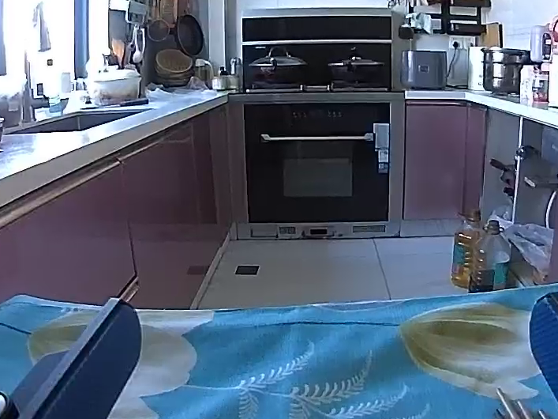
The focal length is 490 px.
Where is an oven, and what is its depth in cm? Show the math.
Pixel: (322, 160)
Edge pixels: (233, 165), (401, 163)
Size in the image = sqrt((401 - 233)**2 + (165 - 163)**2) = 168 px
Physical size ~ 87.8 cm
Distance = focal length * physical size / size in the image = 490 * 87.8 / 168 = 256.1 cm
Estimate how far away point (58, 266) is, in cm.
76.2
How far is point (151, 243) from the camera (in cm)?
131.7
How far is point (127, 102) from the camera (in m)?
1.991
